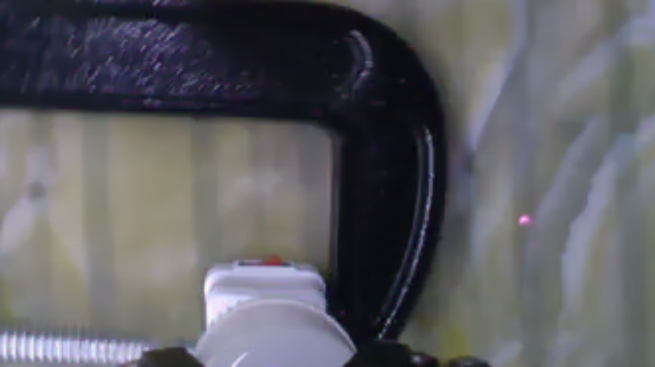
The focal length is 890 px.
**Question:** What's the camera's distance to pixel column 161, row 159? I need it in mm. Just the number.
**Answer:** 323

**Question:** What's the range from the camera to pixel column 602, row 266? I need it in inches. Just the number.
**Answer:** 13.7

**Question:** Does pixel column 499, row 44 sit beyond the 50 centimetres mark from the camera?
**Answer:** no

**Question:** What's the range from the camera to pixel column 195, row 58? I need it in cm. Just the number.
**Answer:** 30.8

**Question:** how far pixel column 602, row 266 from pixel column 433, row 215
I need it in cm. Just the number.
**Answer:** 7.4

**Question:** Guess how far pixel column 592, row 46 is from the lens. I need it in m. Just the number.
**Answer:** 0.342

